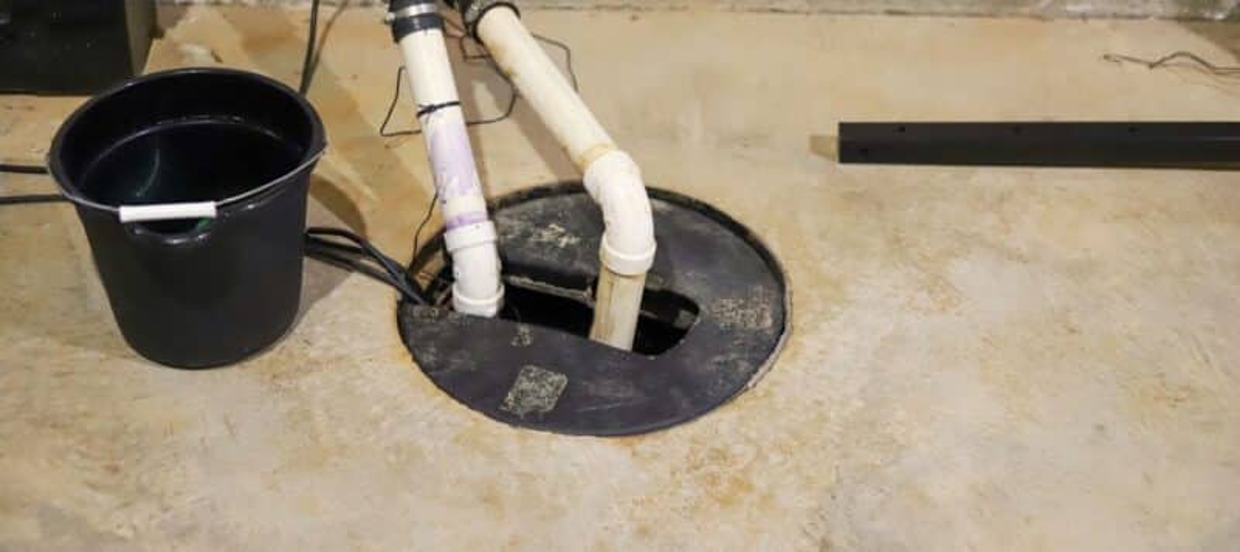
the pvc pipe elbow located at (623,213) breadth: 0.05 metres.
Euclidean distance the white pvc pipe located at (595,168) to the pvc pipe elbow located at (623,213): 0.07 metres.
the pvc pipe elbow located at (623,213) length estimate: 0.14 metres.
the white pvc pipe located at (595,168) width: 0.05 metres.
